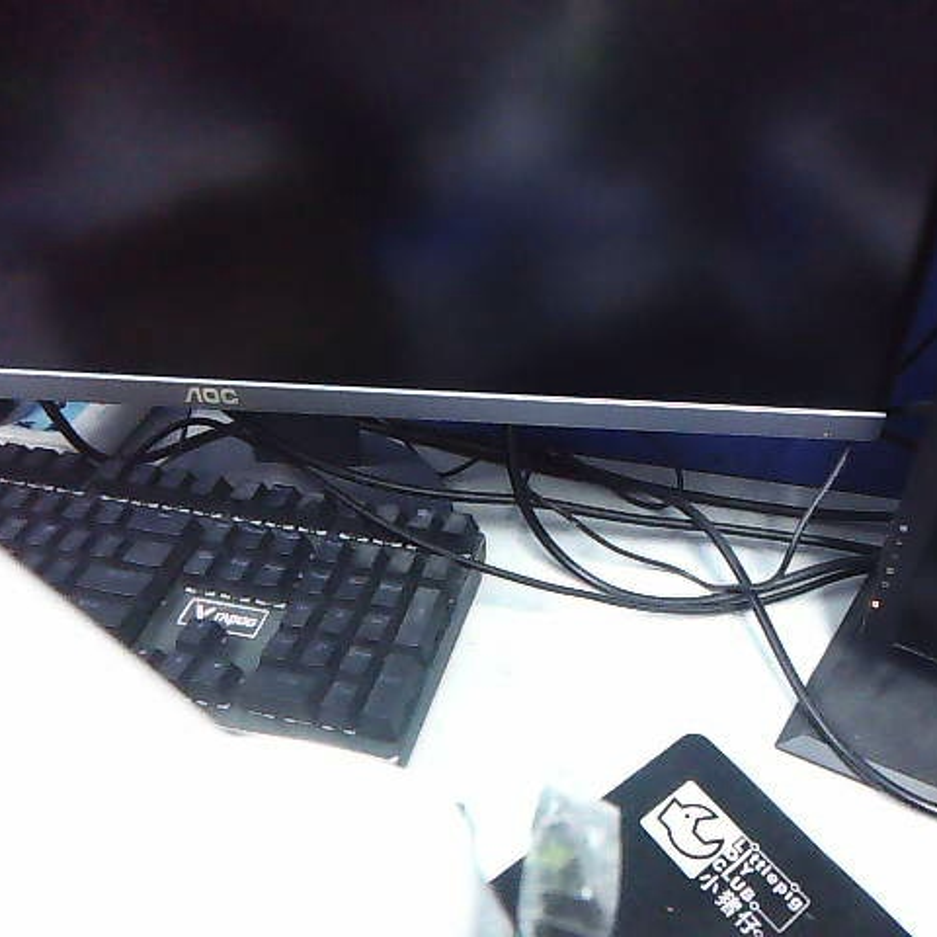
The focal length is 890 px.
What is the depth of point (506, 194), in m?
0.362
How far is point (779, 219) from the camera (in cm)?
36.5
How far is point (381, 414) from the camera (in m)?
0.417
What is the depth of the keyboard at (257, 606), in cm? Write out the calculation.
Physical size ≈ 23.6 cm
Endpoints: (16, 557), (452, 647)
Apparent size = √((452 - 16)² + (647 - 557)²) = 445 px
Depth = focal length × physical size / apparent size = 890 × 23.6 / 445 = 47.2 cm
